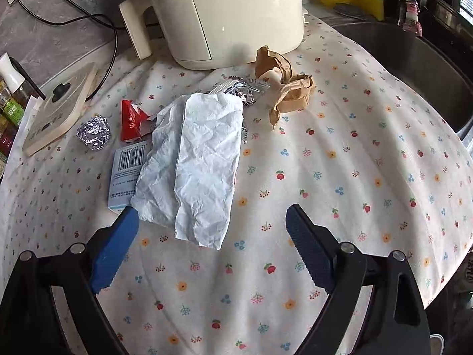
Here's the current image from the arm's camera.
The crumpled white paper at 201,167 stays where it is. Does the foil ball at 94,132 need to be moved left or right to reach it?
Right.
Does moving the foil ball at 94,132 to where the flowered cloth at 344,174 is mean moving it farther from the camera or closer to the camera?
Closer.
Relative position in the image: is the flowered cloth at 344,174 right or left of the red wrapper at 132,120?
Right.
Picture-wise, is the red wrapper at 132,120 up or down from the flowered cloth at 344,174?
Up.
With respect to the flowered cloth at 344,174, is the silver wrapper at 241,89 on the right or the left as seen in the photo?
Left.
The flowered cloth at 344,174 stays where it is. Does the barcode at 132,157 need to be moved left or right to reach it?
Right.
